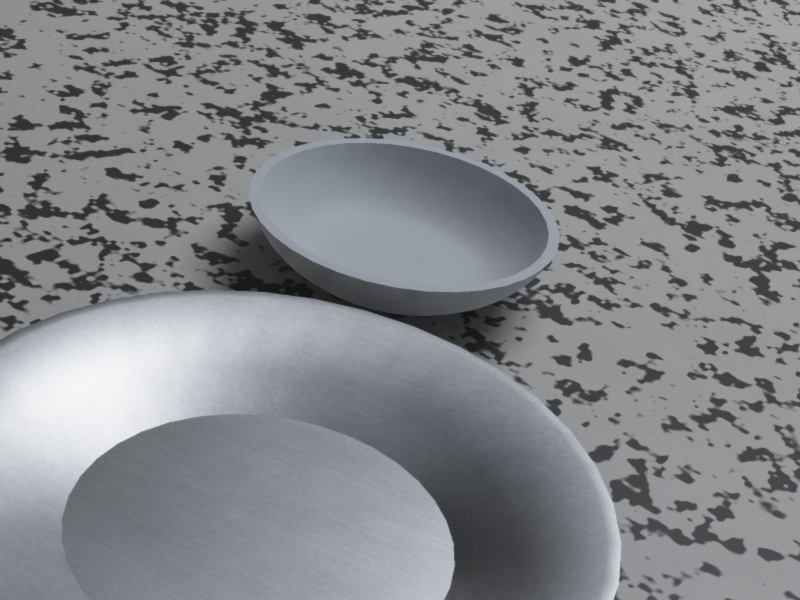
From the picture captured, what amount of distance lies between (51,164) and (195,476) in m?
0.154

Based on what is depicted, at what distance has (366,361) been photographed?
1.182ft

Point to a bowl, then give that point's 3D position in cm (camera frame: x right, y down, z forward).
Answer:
(402, 225), at (0.1, -2.2, 44.1)

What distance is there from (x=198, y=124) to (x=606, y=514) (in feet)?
0.735

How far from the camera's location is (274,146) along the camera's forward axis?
481 mm

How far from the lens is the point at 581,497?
0.323 meters

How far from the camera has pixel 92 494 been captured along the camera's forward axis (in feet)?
1.039

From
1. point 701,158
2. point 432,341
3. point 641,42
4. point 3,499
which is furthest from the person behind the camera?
point 641,42

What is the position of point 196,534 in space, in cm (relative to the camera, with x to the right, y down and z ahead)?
(-4.2, 4.8, 31.1)

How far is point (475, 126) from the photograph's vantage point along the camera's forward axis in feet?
1.704

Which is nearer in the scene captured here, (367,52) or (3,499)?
(3,499)

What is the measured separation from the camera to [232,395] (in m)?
0.351

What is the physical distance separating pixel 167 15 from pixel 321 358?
0.242 meters

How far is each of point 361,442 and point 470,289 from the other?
0.184 feet

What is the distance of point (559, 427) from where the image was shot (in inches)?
13.45

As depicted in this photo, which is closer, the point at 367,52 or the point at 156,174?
the point at 156,174

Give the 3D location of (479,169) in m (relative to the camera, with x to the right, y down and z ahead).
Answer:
(0.023, -0.038, 0.444)

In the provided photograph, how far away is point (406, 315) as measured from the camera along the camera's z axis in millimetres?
406
